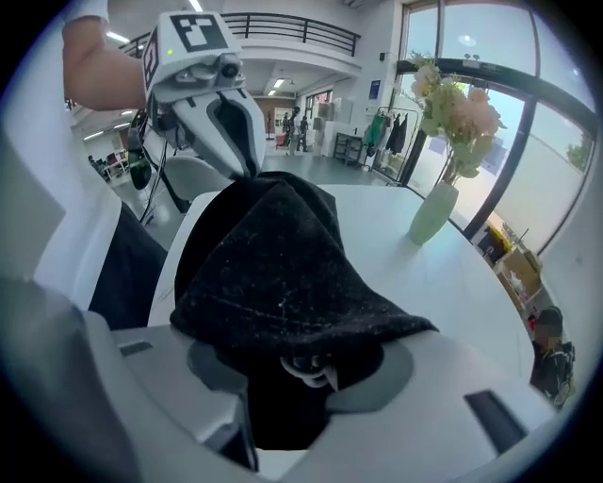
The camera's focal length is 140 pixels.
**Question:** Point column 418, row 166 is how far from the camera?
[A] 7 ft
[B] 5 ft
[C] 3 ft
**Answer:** [A]

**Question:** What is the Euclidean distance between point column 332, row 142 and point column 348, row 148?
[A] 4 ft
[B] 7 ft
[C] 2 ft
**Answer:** [C]

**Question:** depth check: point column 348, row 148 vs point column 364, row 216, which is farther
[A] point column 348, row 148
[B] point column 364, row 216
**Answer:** [A]

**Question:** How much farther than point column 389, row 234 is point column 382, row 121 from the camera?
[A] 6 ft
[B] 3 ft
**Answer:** [A]

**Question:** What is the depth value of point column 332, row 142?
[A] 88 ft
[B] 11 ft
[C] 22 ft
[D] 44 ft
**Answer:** [B]

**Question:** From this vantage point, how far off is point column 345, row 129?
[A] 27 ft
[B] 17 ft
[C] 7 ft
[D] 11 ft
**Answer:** [D]

